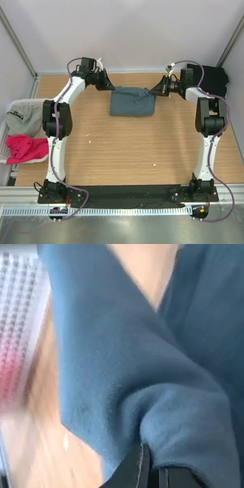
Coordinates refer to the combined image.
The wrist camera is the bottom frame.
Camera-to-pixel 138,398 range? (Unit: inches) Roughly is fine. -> 6 inches
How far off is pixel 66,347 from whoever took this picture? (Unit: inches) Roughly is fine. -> 7 inches
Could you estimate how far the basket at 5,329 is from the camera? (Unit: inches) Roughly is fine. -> 25 inches
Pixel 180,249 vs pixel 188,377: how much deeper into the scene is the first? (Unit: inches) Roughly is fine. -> 7 inches
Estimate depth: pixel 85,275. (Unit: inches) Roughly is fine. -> 9 inches
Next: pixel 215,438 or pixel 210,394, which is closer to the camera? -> pixel 215,438
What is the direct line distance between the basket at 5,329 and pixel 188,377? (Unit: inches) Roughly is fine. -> 20 inches
